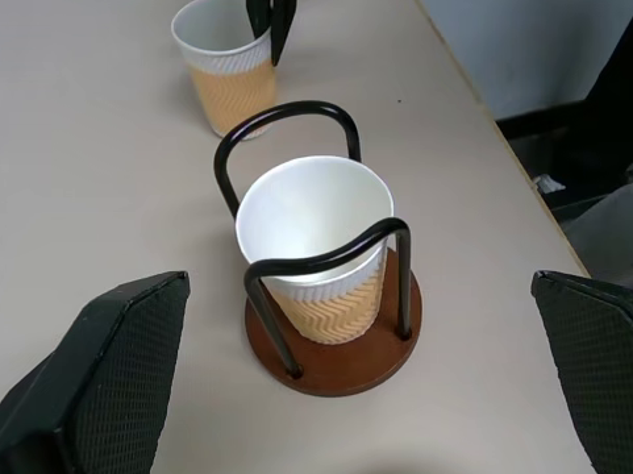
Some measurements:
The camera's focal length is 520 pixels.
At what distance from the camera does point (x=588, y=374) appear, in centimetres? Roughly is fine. Close to 8 centimetres.
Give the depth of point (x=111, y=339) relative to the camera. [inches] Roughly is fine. Around 3 inches.
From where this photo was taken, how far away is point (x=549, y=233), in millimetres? Roughly 320 millimetres from the viewpoint.
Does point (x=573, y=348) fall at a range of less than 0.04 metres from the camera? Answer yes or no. no
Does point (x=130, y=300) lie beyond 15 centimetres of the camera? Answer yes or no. no
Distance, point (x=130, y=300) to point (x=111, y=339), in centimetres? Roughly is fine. ~1 centimetre
